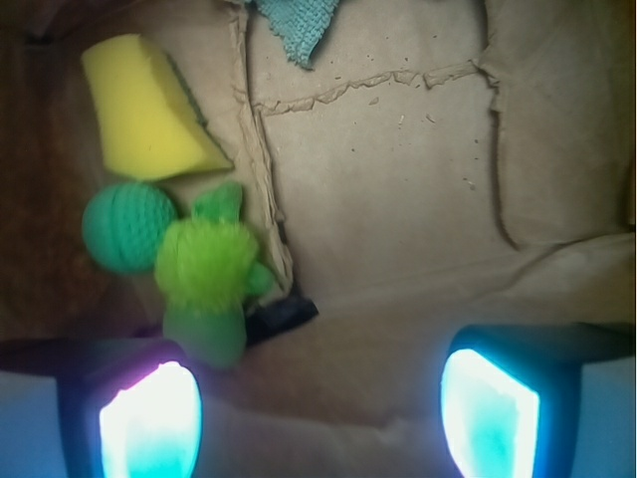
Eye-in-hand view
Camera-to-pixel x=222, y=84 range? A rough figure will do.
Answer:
around 129 mm
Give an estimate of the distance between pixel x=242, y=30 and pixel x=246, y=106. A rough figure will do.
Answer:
around 30 mm
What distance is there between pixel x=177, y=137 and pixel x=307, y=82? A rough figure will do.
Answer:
around 54 mm
